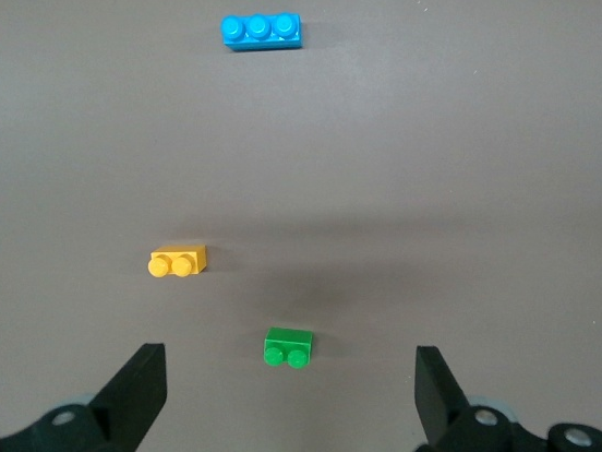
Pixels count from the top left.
Distance from the fingertips to the yellow block at 177,260: 42 cm.
Ignoring sideways offset, the green two-stud brick at 289,347 is ahead of the fingertips along the gripper's pointing direction by 39 cm.
The displacement from the fingertips to the blue three-stud brick at 260,30 in the end-effector frame is 6 cm to the left, 23 cm up and 35 cm forward.
In this image, the green two-stud brick at 289,347 sits on the gripper's left.
